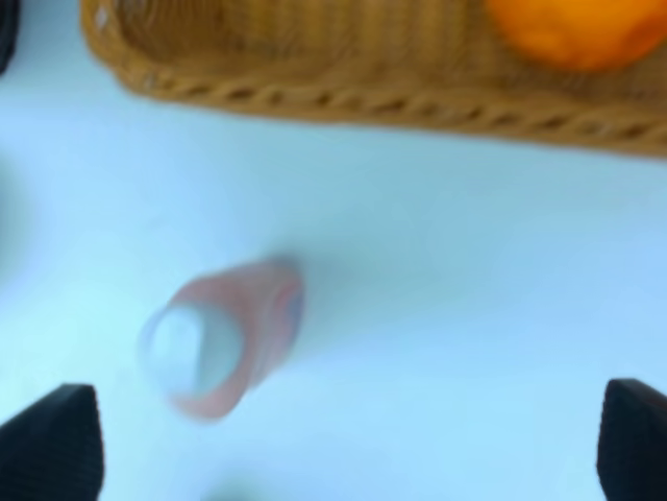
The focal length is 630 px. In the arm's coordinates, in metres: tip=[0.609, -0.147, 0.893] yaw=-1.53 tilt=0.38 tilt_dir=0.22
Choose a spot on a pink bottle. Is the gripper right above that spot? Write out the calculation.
Pink bottle: pixel (223, 333)
Spot straight below the gripper: (366, 317)
Gap right in the picture ≈ -0.042 m
Gap up in the picture ≈ 0.007 m, ignoring height (the point only appears below the landing spot because of the viewpoint)
Picture right, in the arm's axes = (cos(yaw), sin(yaw)) = (cos(-1.53), sin(-1.53)) = (0.041, -0.999)
Picture up, in the arm's axes = (-sin(yaw), cos(yaw)) = (0.999, 0.041)
Move = gap right × picture right + gap up × picture up = -0.042 × (0.041, -0.999) + 0.007 × (0.999, 0.041) = (0.005, 0.042) m
Target = tip + move = (0.609, -0.147) + (0.005, 0.042) = (0.614, -0.105) m
Distance to move = √(0.005² + 0.042²) = 0.042 m
Lined up (within 0.02 m)? 0.042 ≥ 0.02, so no
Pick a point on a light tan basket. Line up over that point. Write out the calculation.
Light tan basket: pixel (409, 63)
Spot straight below the gripper: (366, 317)
Gap right in the picture ≈ 0.017 m
Gap up in the picture ≈ 0.109 m
Picture right, in the arm's axes = (cos(yaw), sin(yaw)) = (cos(-1.53), sin(-1.53)) = (0.041, -0.999)
Picture up, in the arm's axes = (-sin(yaw), cos(yaw)) = (0.999, 0.041)
Move = gap right × picture right + gap up × picture up = 0.017 × (0.041, -0.999) + 0.109 × (0.999, 0.041) = (0.110, -0.013) m
Target = tip + move = (0.609, -0.147) + (0.110, -0.013) = (0.719, -0.160) m
Distance to move = √(0.110² + (-0.013)²) = 0.111 m
Lined up before the move (within 0.02 m)? 0.111 ≥ 0.02, so no
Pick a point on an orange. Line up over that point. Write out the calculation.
Orange: pixel (582, 36)
Spot straight below the gripper: (366, 317)
Gap right in the picture ≈ 0.072 m
Gap up in the picture ≈ 0.102 m
Picture right, in the arm's axes = (cos(yaw), sin(yaw)) = (cos(-1.53), sin(-1.53)) = (0.041, -0.999)
Picture up, in the arm's axes = (-sin(yaw), cos(yaw)) = (0.999, 0.041)
Move = gap right × picture right + gap up × picture up = 0.072 × (0.041, -0.999) + 0.102 × (0.999, 0.041) = (0.105, -0.068) m
Target = tip + move = (0.609, -0.147) + (0.105, -0.068) = (0.714, -0.215) m
Distance to move = √(0.105² + (-0.068)²) = 0.125 m
Lined up before the move (within 0.02 m)? 0.125 ≥ 0.02, so no
